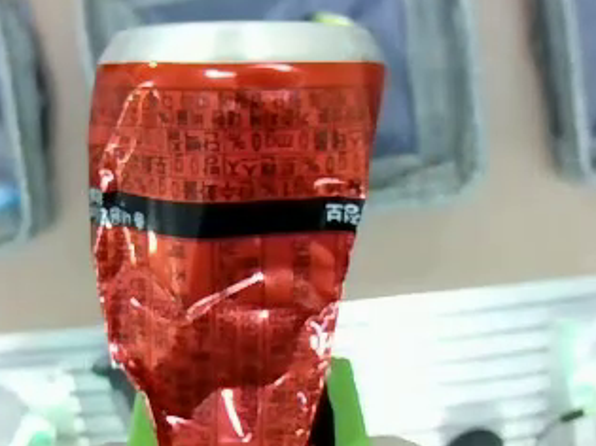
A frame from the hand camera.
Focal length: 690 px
Taking 20 in as the threshold, is point (95, 361) beyond it from the camera?
yes

Is it point (241, 290) or point (519, 392) that's closer to the camera?
point (241, 290)

Need the farther of point (40, 42) and point (29, 360) from the camera.
point (29, 360)

How far into the scene is point (447, 174), counting from the camera? A rough figure will do.
22 in

